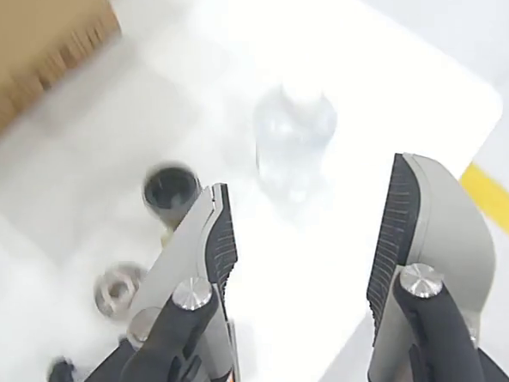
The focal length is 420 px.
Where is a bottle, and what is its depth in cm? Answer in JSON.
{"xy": [293, 116], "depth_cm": 31.9}
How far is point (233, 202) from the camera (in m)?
0.45
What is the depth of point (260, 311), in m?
0.41
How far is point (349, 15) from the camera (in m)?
0.55
